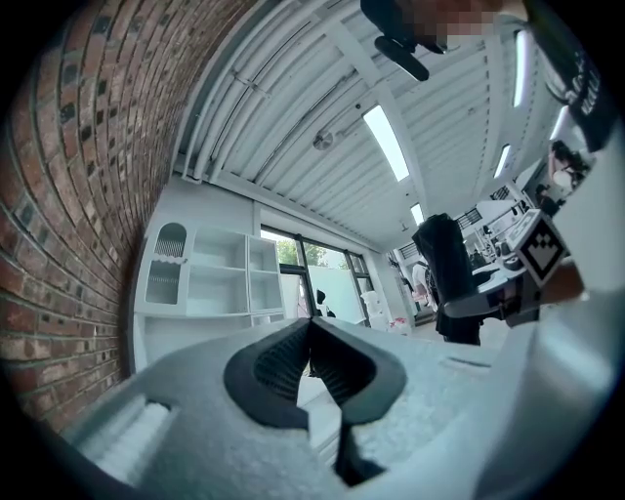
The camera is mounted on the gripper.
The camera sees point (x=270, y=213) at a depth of 2.0 m.
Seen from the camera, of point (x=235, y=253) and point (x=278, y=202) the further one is point (x=278, y=202).
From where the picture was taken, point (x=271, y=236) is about 2.3 m away.
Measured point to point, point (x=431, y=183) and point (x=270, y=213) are 3.1 m apart.
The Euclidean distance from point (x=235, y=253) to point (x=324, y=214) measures 1.9 m.
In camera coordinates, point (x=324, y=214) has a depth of 2.8 m.
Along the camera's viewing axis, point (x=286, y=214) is 2.2 m out.
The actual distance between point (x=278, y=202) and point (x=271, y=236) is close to 0.5 m.
